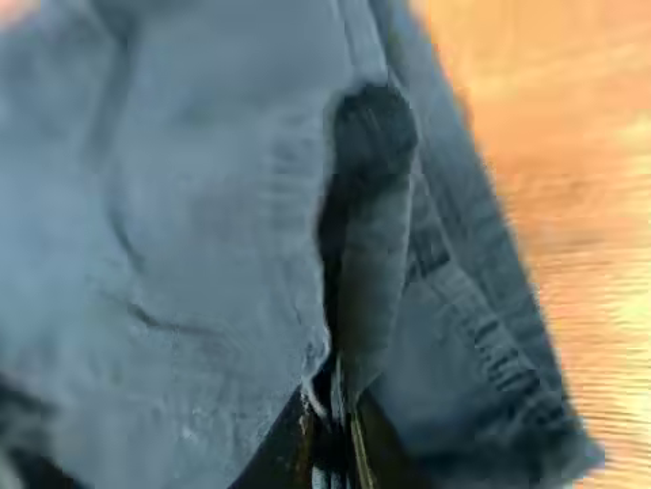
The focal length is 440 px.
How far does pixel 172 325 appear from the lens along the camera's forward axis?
0.178 meters

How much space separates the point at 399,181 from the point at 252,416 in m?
0.100

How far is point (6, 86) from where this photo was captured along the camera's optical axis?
22.7 cm

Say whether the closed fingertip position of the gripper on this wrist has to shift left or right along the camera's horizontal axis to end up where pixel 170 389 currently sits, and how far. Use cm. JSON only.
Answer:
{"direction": "left", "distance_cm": 6.4}

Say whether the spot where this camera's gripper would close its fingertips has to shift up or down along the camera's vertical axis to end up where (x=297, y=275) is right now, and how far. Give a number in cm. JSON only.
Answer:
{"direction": "up", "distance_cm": 2.4}

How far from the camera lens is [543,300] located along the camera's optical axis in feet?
0.427

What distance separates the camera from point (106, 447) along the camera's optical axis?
185mm

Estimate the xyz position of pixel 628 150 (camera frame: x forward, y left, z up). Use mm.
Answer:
(124, -89, 28)

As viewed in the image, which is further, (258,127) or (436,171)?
(258,127)

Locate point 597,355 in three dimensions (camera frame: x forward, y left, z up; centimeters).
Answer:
(12.3, -7.9, -3.2)

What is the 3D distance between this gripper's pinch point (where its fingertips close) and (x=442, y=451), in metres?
0.060

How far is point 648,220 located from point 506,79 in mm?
60

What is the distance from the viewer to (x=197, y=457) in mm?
170

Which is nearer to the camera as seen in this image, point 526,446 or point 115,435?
point 526,446

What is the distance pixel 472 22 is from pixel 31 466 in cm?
25.7

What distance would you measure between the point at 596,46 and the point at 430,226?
0.073 m

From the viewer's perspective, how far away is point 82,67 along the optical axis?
0.208 meters

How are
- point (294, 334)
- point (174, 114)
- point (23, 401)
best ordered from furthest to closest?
point (23, 401) > point (174, 114) > point (294, 334)

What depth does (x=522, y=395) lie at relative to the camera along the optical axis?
0.130 meters

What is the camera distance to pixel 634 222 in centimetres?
12.2

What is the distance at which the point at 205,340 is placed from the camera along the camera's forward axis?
0.172 metres

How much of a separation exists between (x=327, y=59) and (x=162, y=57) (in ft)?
0.254

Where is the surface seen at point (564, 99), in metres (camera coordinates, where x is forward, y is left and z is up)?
(0.132, -0.074, 0.044)

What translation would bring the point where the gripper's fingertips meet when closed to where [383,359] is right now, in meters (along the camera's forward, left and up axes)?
(0.048, -0.016, -0.003)

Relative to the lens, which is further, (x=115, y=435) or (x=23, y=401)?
(x=23, y=401)

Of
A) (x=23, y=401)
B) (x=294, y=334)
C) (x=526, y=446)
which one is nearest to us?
(x=526, y=446)

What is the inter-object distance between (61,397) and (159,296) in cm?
6.9
